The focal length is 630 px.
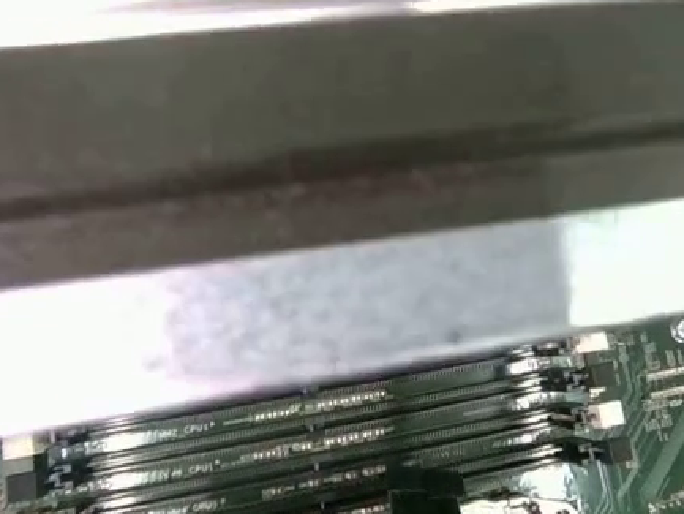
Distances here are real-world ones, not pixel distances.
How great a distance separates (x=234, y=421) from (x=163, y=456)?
0.80 inches

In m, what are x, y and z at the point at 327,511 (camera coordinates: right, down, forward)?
(-0.004, 0.070, 0.172)

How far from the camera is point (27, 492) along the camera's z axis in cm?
15.2

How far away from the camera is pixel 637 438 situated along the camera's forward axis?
184 millimetres

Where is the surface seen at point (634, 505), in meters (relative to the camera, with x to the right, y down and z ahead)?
(0.087, 0.074, 0.181)

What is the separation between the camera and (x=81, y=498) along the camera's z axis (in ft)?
0.54

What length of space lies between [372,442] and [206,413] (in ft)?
0.15

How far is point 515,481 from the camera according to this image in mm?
177

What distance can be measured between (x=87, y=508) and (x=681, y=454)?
0.560ft

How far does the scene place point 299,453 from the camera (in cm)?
17.4

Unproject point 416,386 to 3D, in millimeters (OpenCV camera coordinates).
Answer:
(21, 37, 179)

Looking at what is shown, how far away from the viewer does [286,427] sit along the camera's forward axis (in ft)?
0.57

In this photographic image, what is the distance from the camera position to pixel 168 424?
170mm

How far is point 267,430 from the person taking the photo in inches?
6.86

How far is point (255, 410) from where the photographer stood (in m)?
0.17

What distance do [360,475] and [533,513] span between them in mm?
51
